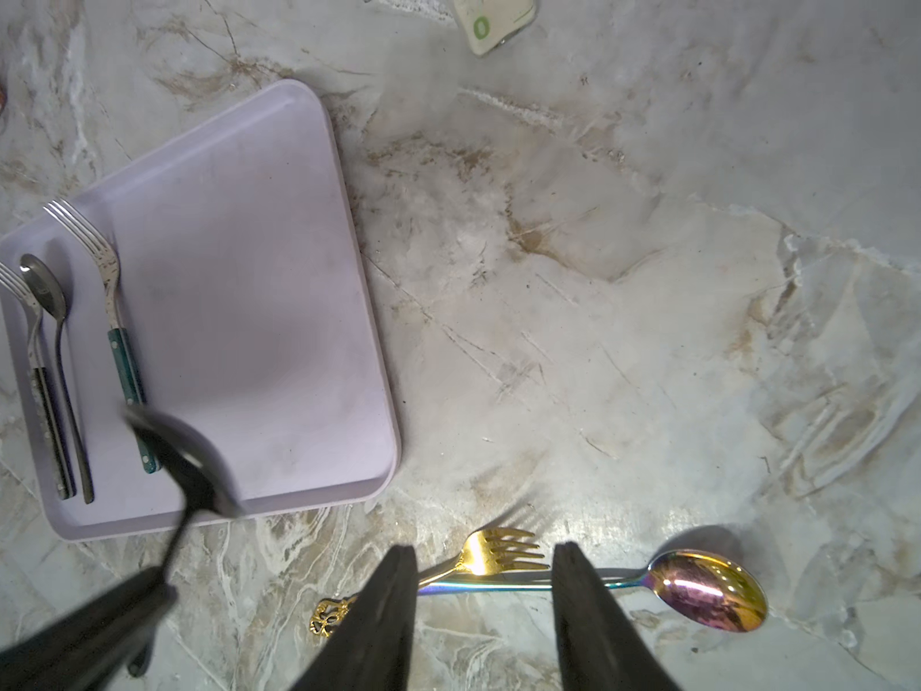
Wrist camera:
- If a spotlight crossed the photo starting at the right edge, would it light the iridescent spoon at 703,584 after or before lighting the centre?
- before
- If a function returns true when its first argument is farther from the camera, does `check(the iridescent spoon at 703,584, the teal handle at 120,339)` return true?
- no
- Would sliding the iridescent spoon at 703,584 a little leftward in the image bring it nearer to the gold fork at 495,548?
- yes
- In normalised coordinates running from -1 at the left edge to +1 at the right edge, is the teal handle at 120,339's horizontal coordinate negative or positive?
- negative
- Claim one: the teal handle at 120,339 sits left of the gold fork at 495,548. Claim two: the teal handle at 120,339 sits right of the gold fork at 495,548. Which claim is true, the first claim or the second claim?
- the first claim
